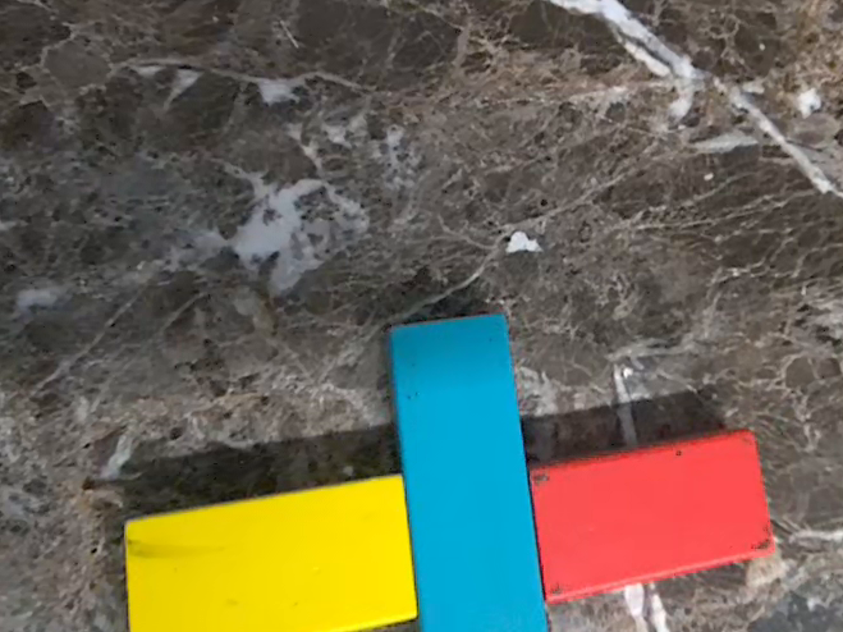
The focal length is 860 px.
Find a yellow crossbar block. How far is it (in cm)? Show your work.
Location: (247, 577)
Edge pixels: (128, 599), (409, 550)
Apparent size = √((409 − 128)² + (599 − 550)²) = 285 px
Physical size ≈ 5.9 cm
Depth = focal length × physical size / apparent size = 860 × 5.9 / 285 = 17.8 cm
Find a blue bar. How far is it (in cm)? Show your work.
Location: (468, 486)
Edge pixels: (411, 543), (533, 528)
Apparent size = √((533 − 411)² + (543 − 528)²) = 123 px
Physical size ≈ 2.8 cm
Depth = focal length × physical size / apparent size = 860 × 2.8 / 123 = 19.6 cm
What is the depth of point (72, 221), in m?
0.208
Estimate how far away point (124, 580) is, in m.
0.195
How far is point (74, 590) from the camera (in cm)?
19.2
